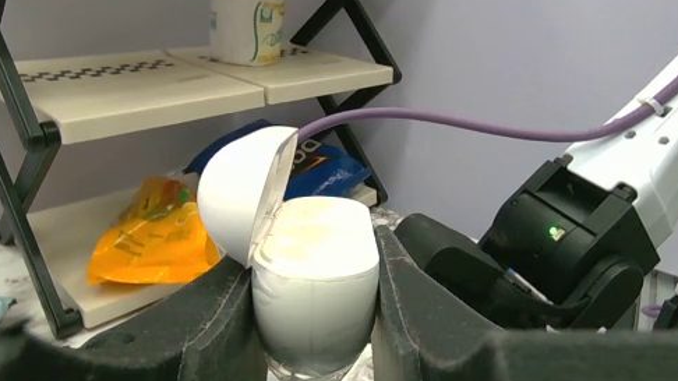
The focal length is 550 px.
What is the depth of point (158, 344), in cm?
7.4
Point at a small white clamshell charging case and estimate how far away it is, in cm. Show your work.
Location: (309, 250)
Opposite edges: (248, 136), (354, 362)
Size in pixels = √((354 − 248)² + (362 − 136)²) = 250 px
Real size ≈ 4.8 cm
Distance = focal length × real size ÷ size in pixels = 550 × 4.8 ÷ 250 = 10.6 cm
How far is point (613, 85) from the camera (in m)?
0.725
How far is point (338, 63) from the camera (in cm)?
81.5
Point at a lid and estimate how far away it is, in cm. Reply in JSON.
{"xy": [244, 180], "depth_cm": 9.7}
